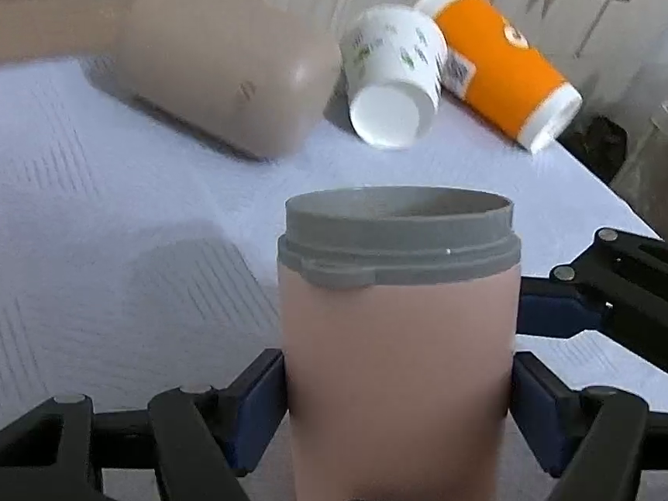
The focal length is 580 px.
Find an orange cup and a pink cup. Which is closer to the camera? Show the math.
Orange cup: at (496, 72), depth ≈ 41.3 cm
Pink cup: at (397, 282), depth ≈ 11.2 cm
Comparison: 11.2 < 41.3
Closer: pink cup
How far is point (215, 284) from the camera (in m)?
0.236
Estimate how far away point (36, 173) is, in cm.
23.5
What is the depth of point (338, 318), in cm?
11.5
